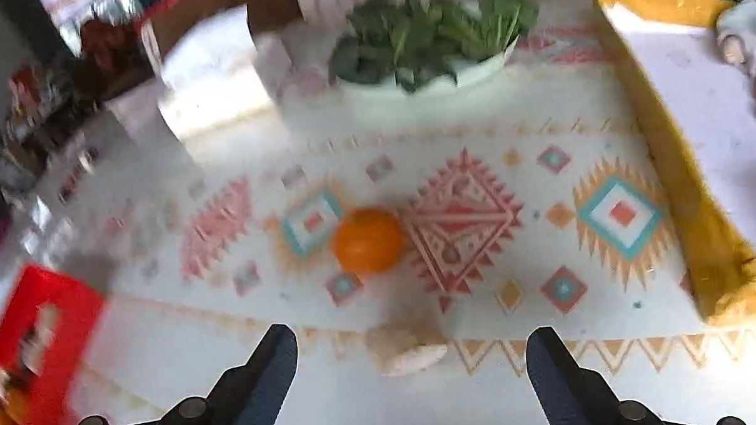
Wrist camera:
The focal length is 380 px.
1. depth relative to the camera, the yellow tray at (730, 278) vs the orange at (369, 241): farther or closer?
closer
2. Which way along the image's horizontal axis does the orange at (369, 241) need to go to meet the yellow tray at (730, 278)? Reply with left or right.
right
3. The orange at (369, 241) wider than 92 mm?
No
